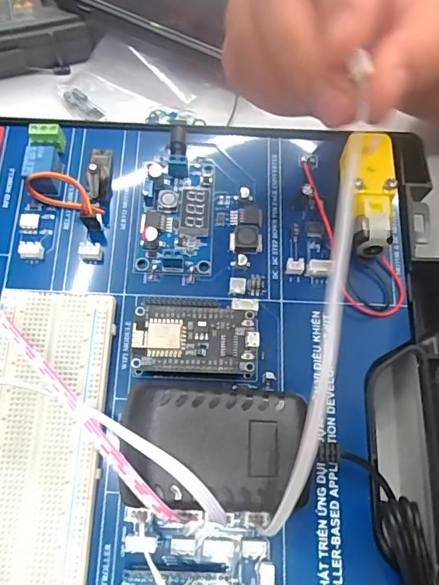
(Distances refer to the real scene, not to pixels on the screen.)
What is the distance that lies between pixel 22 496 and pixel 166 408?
0.076 meters

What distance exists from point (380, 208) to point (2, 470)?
214 millimetres

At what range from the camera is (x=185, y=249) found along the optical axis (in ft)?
0.827

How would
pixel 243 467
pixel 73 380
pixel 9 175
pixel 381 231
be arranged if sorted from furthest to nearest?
pixel 9 175, pixel 381 231, pixel 73 380, pixel 243 467

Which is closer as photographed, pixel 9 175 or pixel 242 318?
pixel 242 318

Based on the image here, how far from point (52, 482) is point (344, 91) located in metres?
0.186

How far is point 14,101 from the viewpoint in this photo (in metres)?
0.328

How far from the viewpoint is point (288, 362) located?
9.23 inches

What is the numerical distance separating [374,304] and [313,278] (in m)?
0.033

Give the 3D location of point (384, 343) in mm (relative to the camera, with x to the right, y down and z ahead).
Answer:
(82, 26, 242)

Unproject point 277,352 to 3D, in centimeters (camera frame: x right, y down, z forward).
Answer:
(2.8, 3.0, 23.7)

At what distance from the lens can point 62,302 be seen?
231 mm

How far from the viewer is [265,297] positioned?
247 mm

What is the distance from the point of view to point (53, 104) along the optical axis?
0.325 m

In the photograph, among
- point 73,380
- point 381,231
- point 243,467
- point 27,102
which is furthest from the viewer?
point 27,102

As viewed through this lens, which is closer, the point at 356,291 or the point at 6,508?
the point at 6,508

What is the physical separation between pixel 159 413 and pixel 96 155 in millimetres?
153

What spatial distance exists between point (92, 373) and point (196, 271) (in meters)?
0.074

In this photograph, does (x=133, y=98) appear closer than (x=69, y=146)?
No

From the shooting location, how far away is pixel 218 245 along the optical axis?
0.255 metres

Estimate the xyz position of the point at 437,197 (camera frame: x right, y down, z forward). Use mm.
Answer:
(136, -58, 308)

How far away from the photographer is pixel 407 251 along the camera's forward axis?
0.260 meters

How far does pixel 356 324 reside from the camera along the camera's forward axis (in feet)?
0.803
